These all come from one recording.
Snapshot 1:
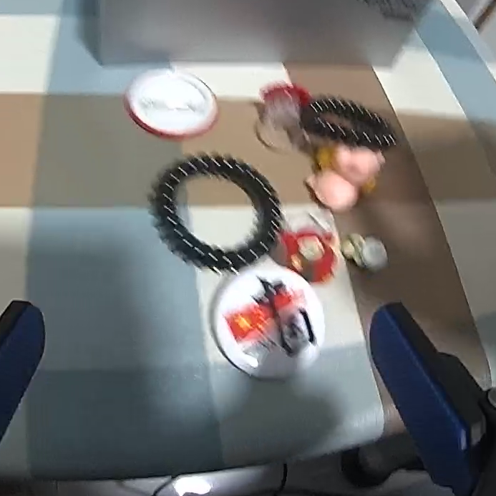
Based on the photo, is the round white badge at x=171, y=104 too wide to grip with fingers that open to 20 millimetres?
Yes.

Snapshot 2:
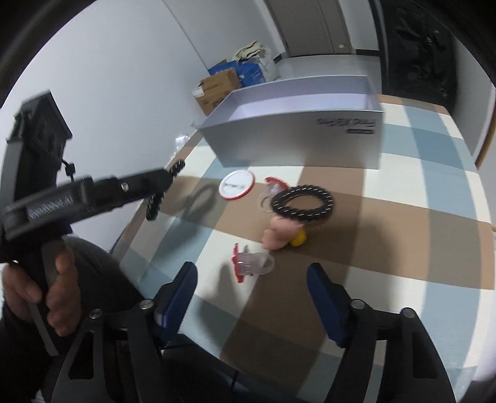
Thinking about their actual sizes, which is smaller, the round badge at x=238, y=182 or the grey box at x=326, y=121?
The round badge.

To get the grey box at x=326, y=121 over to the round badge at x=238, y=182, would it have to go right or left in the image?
Left.

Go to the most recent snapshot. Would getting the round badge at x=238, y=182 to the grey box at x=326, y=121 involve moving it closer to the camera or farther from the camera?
Closer.

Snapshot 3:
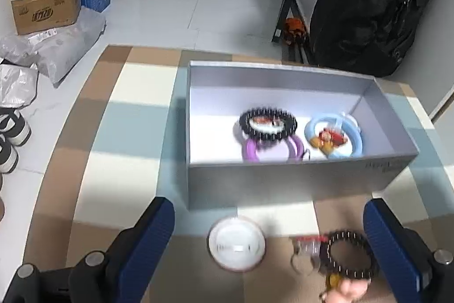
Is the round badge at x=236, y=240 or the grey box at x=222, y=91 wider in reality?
The grey box.

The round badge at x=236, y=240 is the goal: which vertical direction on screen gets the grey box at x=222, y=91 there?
Down.

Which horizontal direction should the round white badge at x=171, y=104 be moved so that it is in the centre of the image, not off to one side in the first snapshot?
Right.

